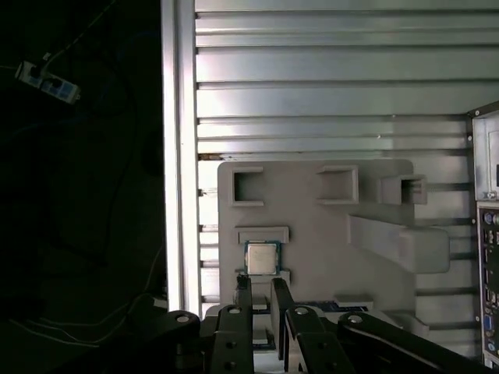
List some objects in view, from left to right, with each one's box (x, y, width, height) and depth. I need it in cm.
white power strip: [15, 61, 66, 43], 116.2 cm
CPU processor chip: [246, 242, 33, 33], 32.6 cm

